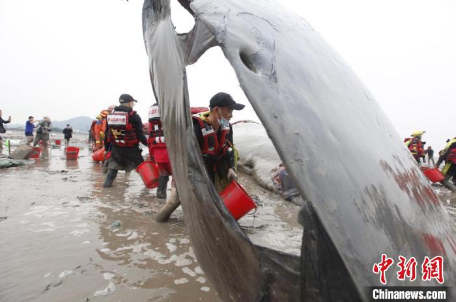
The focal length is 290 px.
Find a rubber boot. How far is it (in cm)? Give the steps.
Position in the image: (169, 207)
Edges: (159, 222), (177, 193)
Apparent span = √((177 − 159)² + (222 − 193)²) = 34 px
Actual span ≈ 33.1 cm
Depth = focal length × actual span / apparent span = 290 × 33.1 / 34 = 282.3 cm
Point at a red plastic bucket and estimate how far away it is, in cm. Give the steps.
Position in the image: (237, 200)
Edges: (227, 186), (245, 213)
Apparent span = √((245 − 227)² + (213 − 186)²) = 32 px
Actual span ≈ 22.9 cm
Depth = focal length × actual span / apparent span = 290 × 22.9 / 32 = 207.5 cm
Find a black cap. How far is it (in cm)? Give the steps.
Position in the image: (225, 101)
Edges: (210, 99), (245, 106)
Apparent span = √((245 − 210)² + (106 − 99)²) = 36 px
Actual span ≈ 28.3 cm
Depth = focal length × actual span / apparent span = 290 × 28.3 / 36 = 228.0 cm
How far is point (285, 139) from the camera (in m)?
1.089
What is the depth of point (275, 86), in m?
1.168
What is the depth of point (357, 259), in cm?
100.1
